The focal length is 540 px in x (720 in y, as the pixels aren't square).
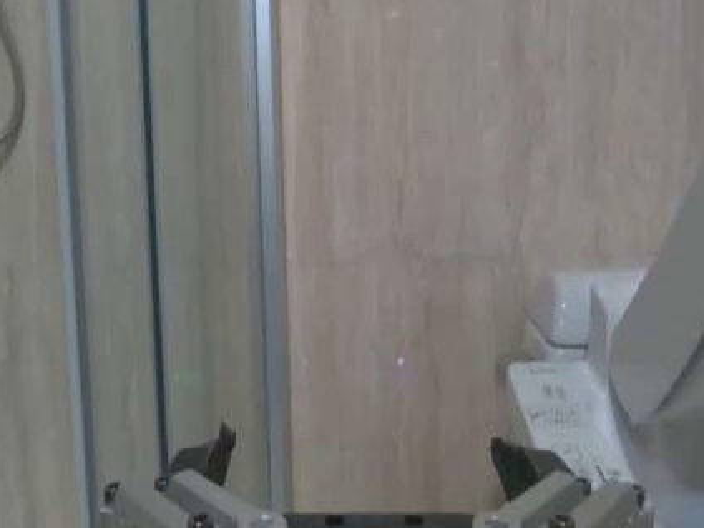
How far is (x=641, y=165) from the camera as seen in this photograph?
811mm

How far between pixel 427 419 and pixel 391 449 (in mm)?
65

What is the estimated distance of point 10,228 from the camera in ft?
2.848

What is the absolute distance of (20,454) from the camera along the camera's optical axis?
889mm

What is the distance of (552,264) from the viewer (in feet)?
2.707

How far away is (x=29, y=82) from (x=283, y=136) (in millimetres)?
413

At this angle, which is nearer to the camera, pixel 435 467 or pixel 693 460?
pixel 693 460

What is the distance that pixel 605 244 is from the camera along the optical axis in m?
0.822

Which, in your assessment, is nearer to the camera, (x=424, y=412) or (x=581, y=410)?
(x=581, y=410)

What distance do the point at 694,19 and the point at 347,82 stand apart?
50.2cm

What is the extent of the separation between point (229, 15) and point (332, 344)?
0.383 meters

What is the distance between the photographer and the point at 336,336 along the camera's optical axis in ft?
2.693

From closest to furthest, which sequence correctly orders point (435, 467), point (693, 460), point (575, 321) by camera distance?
point (693, 460)
point (575, 321)
point (435, 467)

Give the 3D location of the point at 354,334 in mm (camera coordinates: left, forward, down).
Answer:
(0, 820, 81)

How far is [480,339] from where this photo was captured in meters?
0.821

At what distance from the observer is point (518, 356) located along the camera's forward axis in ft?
2.699

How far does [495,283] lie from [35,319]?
739 millimetres

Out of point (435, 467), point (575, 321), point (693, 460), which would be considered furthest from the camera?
point (435, 467)

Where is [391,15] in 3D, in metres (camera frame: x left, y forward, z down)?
(-0.055, 0.818, -0.277)

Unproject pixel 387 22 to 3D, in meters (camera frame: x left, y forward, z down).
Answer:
(-0.050, 0.818, -0.270)

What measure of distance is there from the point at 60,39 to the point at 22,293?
589 mm

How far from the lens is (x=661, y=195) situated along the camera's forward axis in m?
0.812

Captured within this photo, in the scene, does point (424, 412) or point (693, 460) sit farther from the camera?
point (424, 412)
